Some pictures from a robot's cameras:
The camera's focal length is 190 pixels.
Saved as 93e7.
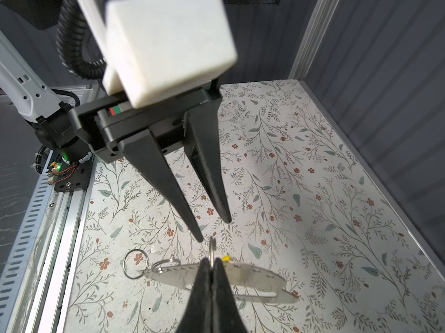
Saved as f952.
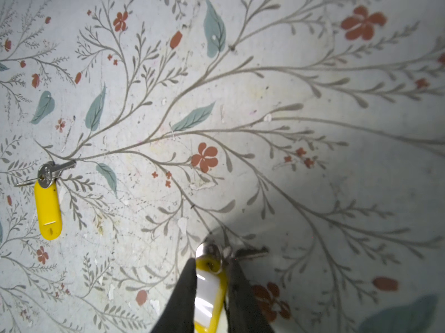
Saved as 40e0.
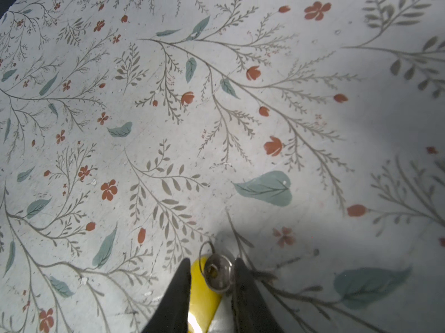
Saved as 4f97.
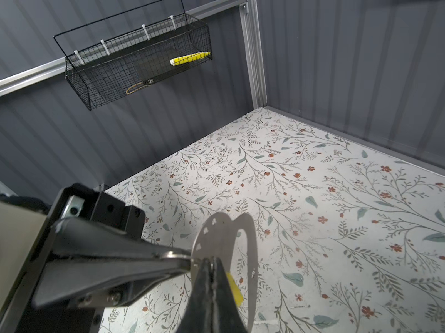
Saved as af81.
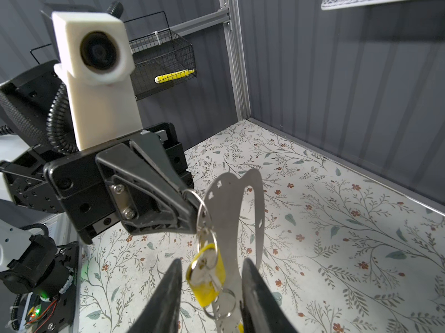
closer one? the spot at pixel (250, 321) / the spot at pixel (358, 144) the spot at pixel (250, 321)
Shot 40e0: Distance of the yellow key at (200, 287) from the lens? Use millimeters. 105 mm
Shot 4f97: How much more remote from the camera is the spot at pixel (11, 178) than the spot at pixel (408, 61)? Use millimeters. 173 mm
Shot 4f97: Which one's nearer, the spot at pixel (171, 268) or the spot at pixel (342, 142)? the spot at pixel (171, 268)
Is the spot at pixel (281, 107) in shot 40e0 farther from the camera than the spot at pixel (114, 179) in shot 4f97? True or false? false
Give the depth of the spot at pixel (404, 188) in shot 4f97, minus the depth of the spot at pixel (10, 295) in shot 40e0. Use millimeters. 247 mm
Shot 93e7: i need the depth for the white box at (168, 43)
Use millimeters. 52 mm
